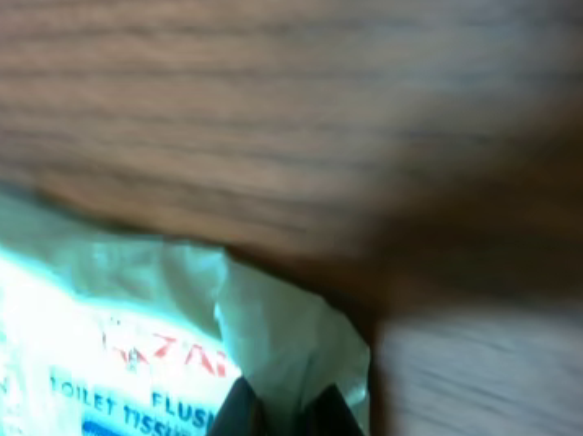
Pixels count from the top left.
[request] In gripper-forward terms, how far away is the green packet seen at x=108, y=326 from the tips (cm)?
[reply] 1.8 centimetres in the pointing direction.
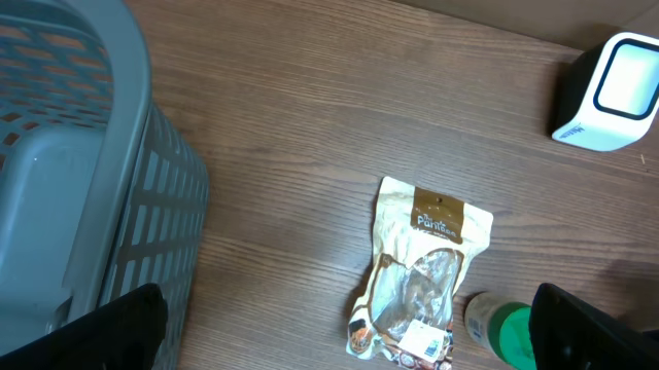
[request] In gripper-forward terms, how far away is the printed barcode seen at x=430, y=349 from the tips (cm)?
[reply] 19.4 centimetres in the pointing direction.
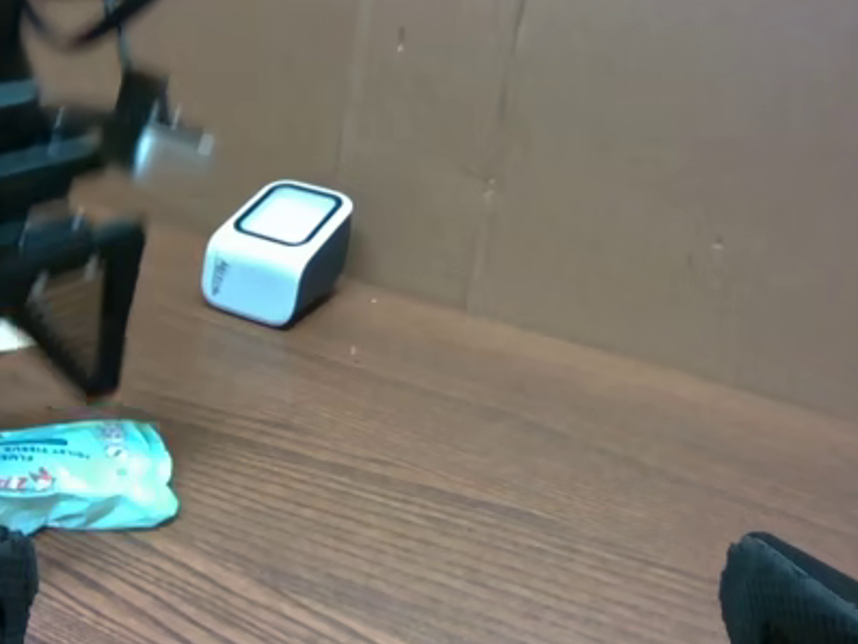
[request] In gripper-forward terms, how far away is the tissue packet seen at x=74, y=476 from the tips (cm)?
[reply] 20.6 centimetres in the pointing direction.
